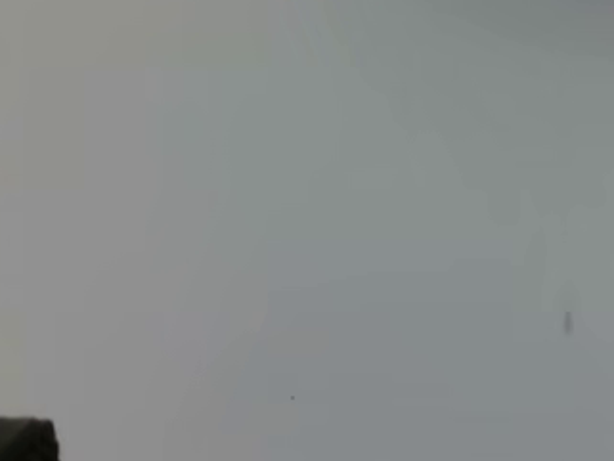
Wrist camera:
Depth of pixel 178,56 from the viewer?
(1) 48.6 cm
(2) 25.2 cm
Answer:
1
I need to know: is pixel 496,79 over 100 cm from the camera?
(1) Yes
(2) No
Answer:
2
Where along the depth axis is pixel 81,391, counting from the camera?
(1) 21.2 cm
(2) 11.1 cm
(3) 40.4 cm
Answer:
3
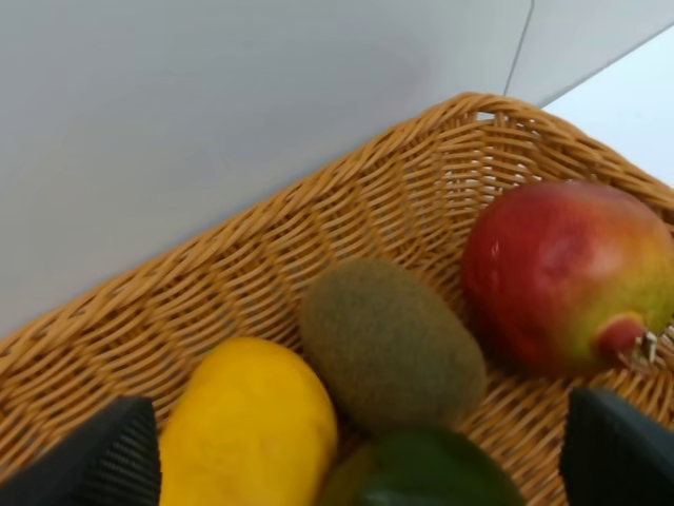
Depth of pixel 67,261 from the viewer?
(1) 12.5 cm
(2) 21.6 cm
Answer:
2
I need to know: is the tan basket near 264,274 over 60 cm from the camera?
(1) No
(2) Yes
Answer:
1
Where along the depth axis is pixel 326,174, counting from the camera?
(1) 25.8 cm
(2) 13.7 cm
(3) 7.3 cm
Answer:
1
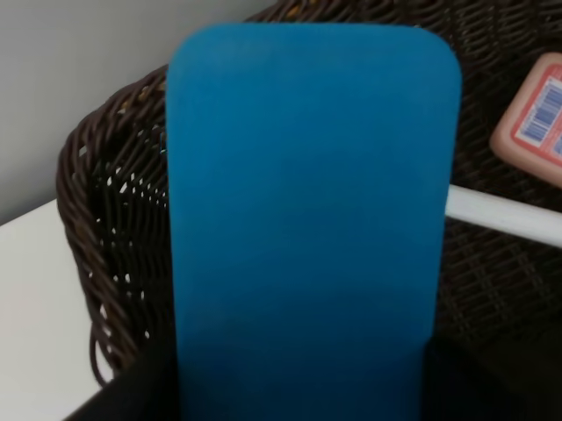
Depth of pixel 533,330 from the viewer?
(1) 26.7 cm
(2) 7.8 cm
(3) 14.4 cm
Answer:
1
I need to know: is the eraser block near 312,220 over 17 cm from the camera?
(1) No
(2) Yes
Answer:
1
Where along the depth axis is pixel 515,205, counting from the camera?
(1) 26.2 cm
(2) 57.5 cm
(3) 17.6 cm
(4) 38.8 cm
Answer:
1
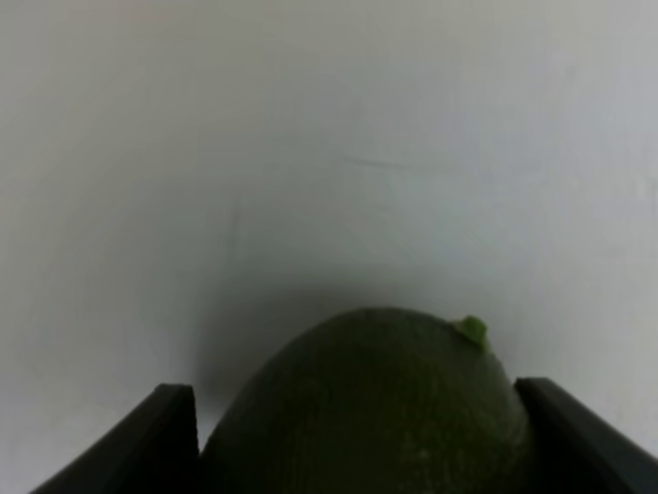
Depth of the green avocado near 370,412 from the viewer?
(1) 13.7 cm
(2) 8.7 cm
Answer:
2
I need to know: is pixel 402,288 over 5.9 cm from the camera?
(1) No
(2) Yes
Answer:
2
Where along the depth axis is pixel 96,195, counting from the camera?
(1) 21.1 cm
(2) 12.8 cm
(3) 34.6 cm
Answer:
2
